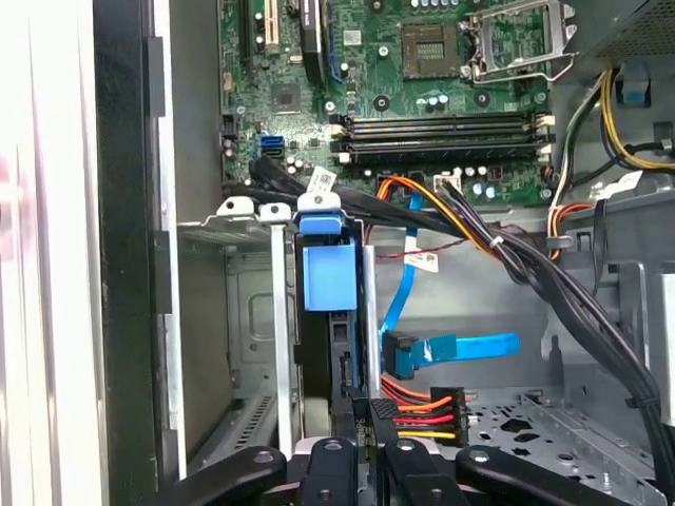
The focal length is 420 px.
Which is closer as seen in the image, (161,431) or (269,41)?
(161,431)

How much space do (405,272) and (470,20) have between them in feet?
0.67

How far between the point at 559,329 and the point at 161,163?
9.82 inches

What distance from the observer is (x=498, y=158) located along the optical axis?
31.0 centimetres

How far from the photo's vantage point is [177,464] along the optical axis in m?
0.16

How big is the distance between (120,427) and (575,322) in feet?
0.68

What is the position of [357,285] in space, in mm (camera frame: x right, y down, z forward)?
(9, 12, 176)

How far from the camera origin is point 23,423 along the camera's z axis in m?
0.34

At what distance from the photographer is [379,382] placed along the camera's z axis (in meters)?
0.18

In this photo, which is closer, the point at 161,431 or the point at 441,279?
the point at 161,431

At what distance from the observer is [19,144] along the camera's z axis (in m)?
0.34

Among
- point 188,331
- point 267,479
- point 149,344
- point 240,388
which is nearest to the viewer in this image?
point 267,479

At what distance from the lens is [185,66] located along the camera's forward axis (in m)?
0.24

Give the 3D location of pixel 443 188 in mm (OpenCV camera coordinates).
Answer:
(73, -47, 283)

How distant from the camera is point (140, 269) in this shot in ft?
0.51

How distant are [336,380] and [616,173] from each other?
281mm

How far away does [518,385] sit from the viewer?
0.33 m

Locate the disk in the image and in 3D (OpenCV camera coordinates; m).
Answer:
(329, 276), at (-0.002, 0.008, 0.171)
